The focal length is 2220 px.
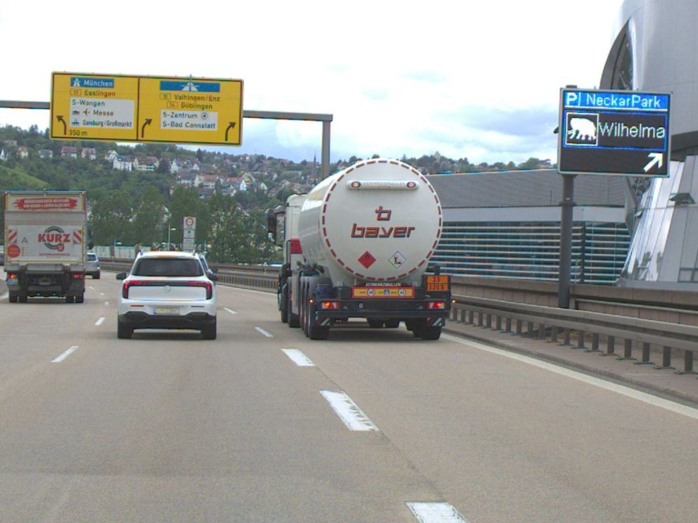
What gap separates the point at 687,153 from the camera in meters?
41.5

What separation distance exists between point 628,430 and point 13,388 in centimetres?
799

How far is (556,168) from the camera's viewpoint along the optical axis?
138ft

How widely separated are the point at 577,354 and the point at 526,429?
13.7 meters

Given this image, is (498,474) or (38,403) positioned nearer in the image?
(498,474)

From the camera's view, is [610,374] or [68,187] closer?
[610,374]

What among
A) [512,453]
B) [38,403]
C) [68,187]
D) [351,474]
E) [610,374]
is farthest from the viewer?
[68,187]

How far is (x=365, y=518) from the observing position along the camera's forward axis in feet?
43.0

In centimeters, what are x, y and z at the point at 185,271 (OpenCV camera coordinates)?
(-299, 18, 4058)

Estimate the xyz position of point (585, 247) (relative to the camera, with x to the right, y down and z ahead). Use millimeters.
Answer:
(4475, -265, 42113)

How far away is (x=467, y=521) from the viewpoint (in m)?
13.1

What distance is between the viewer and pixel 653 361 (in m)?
31.2

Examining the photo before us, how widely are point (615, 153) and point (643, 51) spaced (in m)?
1.95

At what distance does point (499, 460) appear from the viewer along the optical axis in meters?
17.0

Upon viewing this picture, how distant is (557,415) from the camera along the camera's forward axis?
21825mm

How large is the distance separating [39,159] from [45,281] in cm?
380

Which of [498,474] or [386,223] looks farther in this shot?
[386,223]

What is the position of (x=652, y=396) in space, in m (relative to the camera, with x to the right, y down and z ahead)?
(3.39, 1.50, 24.98)

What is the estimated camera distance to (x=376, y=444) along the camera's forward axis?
18.2 m

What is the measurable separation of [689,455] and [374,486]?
3.69 meters

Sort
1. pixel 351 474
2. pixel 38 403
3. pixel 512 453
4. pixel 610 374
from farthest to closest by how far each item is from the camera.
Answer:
pixel 610 374 > pixel 38 403 > pixel 512 453 > pixel 351 474

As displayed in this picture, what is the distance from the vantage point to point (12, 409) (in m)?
21.5

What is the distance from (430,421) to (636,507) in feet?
22.5
